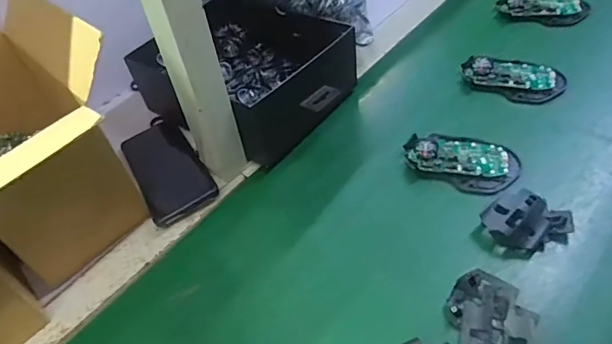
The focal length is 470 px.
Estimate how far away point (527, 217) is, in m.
0.424
